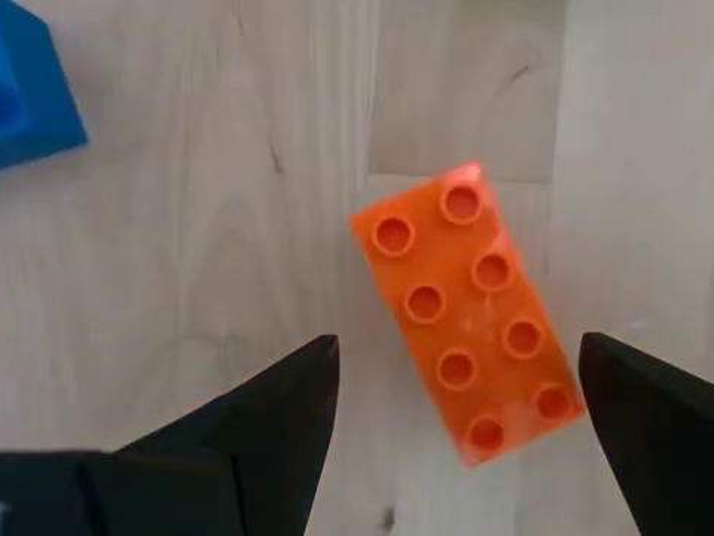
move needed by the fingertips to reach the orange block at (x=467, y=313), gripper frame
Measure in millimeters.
right: 2 mm, up: 9 mm and forward: 2 mm
